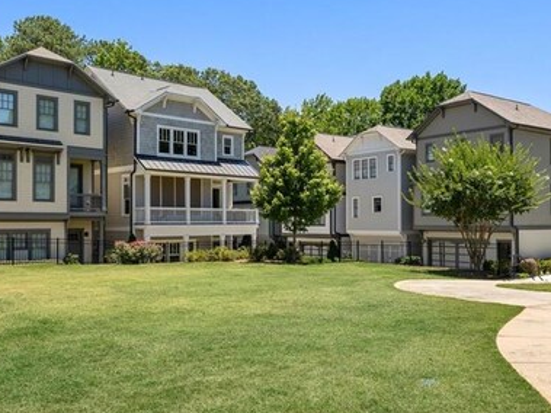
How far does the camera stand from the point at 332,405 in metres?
5.95

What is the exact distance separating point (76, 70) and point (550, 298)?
2422 cm

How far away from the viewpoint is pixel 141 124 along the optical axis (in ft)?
105

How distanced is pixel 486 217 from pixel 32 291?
60.1ft

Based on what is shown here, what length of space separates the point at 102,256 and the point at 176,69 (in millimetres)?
30855

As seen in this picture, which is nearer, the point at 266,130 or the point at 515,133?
the point at 515,133

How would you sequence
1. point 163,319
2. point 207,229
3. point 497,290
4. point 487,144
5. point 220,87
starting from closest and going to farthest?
1. point 163,319
2. point 497,290
3. point 487,144
4. point 207,229
5. point 220,87

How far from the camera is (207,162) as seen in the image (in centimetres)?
3477

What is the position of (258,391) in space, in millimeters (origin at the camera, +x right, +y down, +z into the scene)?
(-176, 1970, 6458)

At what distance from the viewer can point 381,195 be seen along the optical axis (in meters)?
37.1

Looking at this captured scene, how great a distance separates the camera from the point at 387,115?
6050 cm

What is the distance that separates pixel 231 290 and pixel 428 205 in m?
13.7

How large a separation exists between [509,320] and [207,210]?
79.2 ft

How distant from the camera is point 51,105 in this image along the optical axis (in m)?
29.3

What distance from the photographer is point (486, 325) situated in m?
10.1

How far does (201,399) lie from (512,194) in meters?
21.6

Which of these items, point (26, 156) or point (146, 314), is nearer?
point (146, 314)

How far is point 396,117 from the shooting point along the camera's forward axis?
59775 millimetres

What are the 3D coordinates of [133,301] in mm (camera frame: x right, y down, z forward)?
(-3011, 2026, 13163)

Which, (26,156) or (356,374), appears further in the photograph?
(26,156)

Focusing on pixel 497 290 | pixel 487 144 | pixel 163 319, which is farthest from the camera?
pixel 487 144

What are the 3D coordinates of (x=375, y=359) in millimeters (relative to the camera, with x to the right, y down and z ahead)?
(1291, 1966, 7641)

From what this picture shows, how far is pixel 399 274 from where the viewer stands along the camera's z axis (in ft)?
75.8
